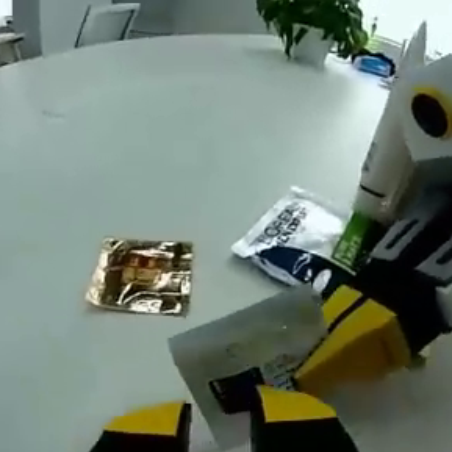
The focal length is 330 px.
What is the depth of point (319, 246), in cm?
24.3
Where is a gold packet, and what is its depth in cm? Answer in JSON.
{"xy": [141, 276], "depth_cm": 21.1}
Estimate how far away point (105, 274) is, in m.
0.209
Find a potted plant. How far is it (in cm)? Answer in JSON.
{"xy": [315, 17], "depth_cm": 78.3}
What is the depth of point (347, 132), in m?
0.454
